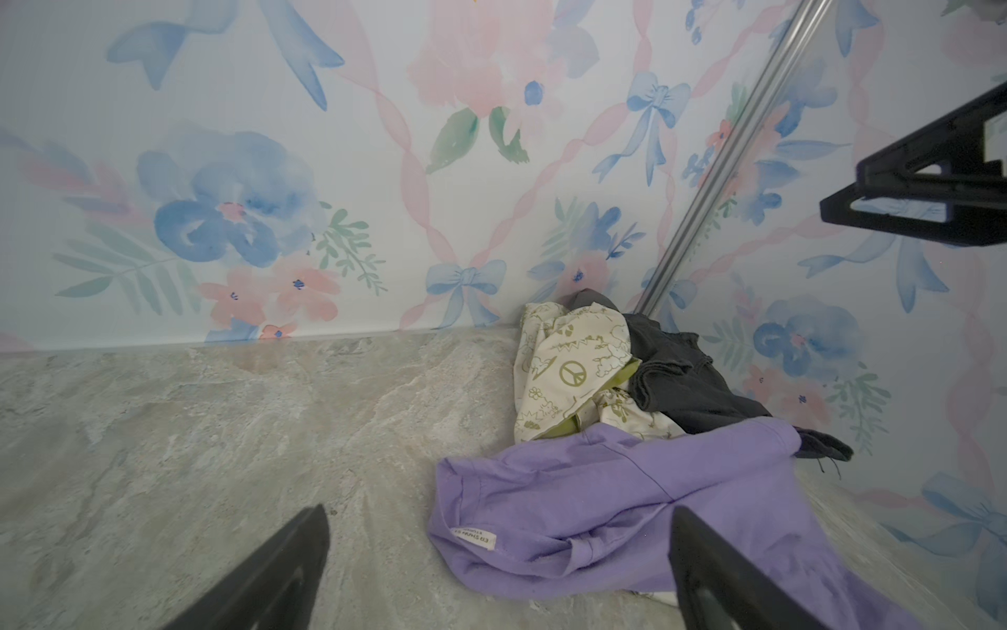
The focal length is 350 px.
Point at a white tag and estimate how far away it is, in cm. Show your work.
Pixel: (470, 534)
Edges: (455, 527), (495, 543)
Apparent size = √((495 - 455)² + (543 - 527)²) = 43 px
Real size ≈ 3.6 cm
Distance from the camera = focal length × real size / apparent size = 350 × 3.6 / 43 = 29.3 cm
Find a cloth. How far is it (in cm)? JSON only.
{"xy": [550, 519], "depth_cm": 30.8}
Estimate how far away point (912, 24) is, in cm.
52.4
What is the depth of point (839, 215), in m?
0.245
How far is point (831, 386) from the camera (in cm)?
60.8
